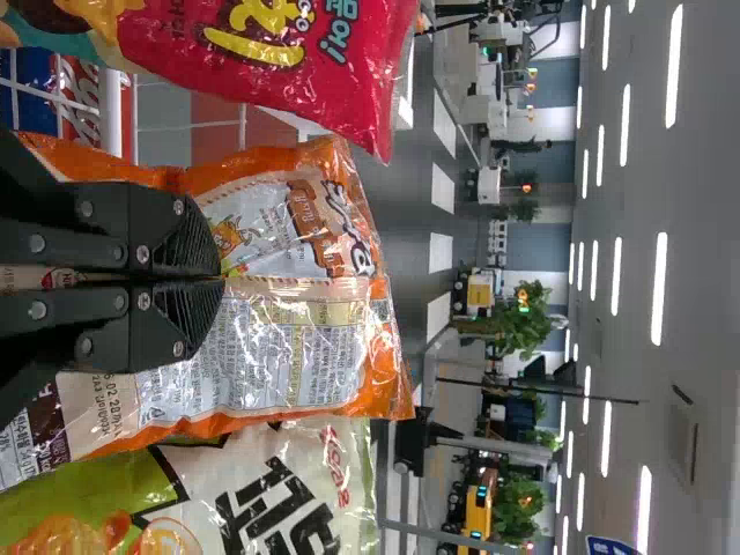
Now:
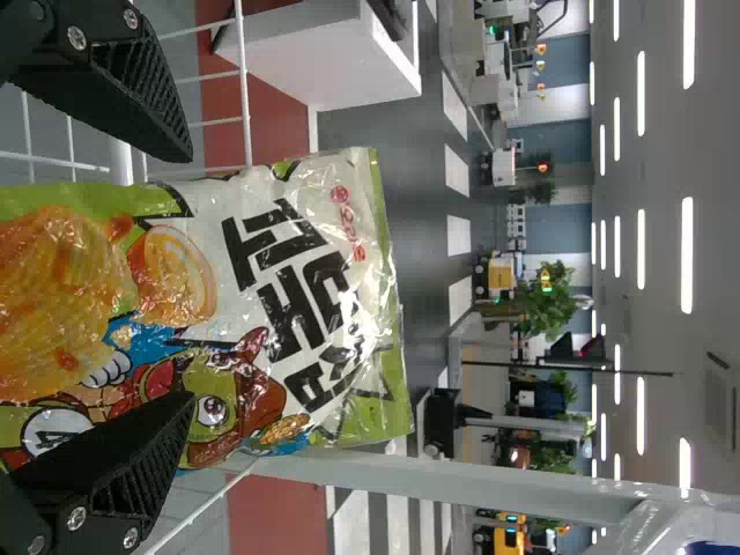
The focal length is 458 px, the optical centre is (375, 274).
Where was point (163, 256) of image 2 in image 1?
[158, 551]
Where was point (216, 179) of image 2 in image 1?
[212, 447]
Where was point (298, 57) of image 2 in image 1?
hidden
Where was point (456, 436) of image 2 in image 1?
[426, 455]
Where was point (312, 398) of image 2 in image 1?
out of view
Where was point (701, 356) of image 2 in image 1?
[666, 389]
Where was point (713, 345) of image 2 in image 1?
[679, 378]
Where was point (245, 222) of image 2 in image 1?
[238, 494]
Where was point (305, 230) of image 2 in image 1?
[294, 488]
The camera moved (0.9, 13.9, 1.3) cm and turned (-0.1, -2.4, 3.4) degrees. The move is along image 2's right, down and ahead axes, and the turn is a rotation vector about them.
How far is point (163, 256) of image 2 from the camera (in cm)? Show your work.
Same point in image 1: (158, 551)
Lens distortion: small
Corrected for the turn = (158, 551) rotated by (0.1, 2.4, -3.4) degrees = (198, 557)
Parallax in y = 557 - 256 = 301 px
Pixels from centre = 557 - 274 = 283 px
Depth = (focal length · move down - pixels from centre · move ahead) / parallax = (458 · 13.9 - 283 · 1.3) / 301 = (6366.2 - 367.9) / 301 = 5998.3 / 301 = 19.9 cm
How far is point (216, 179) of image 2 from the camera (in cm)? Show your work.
Same point in image 1: (212, 447)
Lens distortion: small
Corrected for the turn = (212, 447) rotated by (0.1, 2.4, -3.4) degrees = (244, 452)
Parallax in y = 452 - 179 = 273 px
Pixels from centre = 452 - 274 = 178 px
Depth = (focal length · move down - pixels from centre · move ahead) / parallax = (458 · 13.9 - 178 · 1.3) / 273 = (6366.2 - 231.4) / 273 = 6134.8 / 273 = 22.5 cm
